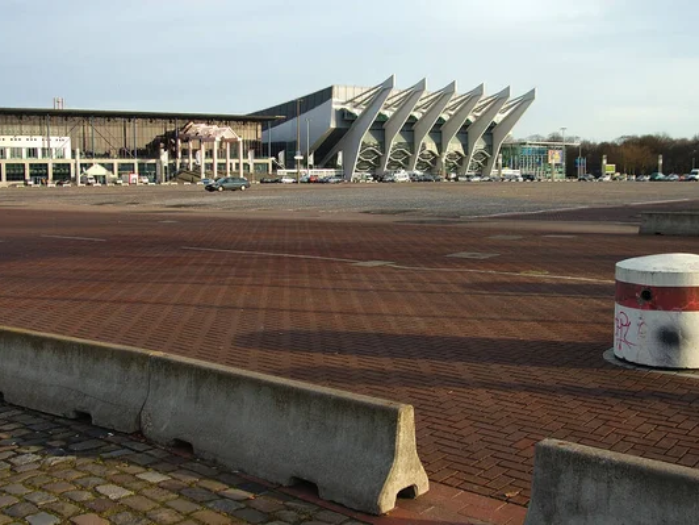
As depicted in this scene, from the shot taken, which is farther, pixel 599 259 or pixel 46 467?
pixel 599 259

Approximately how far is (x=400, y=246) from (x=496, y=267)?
15.4 ft

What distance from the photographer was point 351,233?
79.5 ft

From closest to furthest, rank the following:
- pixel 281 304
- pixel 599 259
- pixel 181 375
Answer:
pixel 181 375 → pixel 281 304 → pixel 599 259

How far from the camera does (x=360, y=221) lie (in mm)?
29810

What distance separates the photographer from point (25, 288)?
1347 cm

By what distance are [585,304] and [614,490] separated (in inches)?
306

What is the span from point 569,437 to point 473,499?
1255 mm

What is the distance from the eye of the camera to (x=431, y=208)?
38.7 m

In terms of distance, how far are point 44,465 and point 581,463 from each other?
135 inches

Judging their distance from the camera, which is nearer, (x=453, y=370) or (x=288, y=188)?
(x=453, y=370)

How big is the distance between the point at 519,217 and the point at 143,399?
26221mm

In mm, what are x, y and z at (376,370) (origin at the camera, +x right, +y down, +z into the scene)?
(247, 987, 7635)

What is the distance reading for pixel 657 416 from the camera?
6.10 m

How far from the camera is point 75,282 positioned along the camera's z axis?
14.3m

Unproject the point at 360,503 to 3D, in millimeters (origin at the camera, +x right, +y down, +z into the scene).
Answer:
(61, 1316, 4562)

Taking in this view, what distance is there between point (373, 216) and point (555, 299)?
21760mm

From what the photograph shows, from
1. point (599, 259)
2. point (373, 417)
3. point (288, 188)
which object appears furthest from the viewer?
point (288, 188)

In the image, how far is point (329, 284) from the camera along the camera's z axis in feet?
44.4

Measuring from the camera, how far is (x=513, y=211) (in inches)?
1404

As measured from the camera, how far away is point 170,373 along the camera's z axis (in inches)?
226

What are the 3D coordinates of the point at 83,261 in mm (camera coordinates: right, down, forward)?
(-5664, -28, 17804)
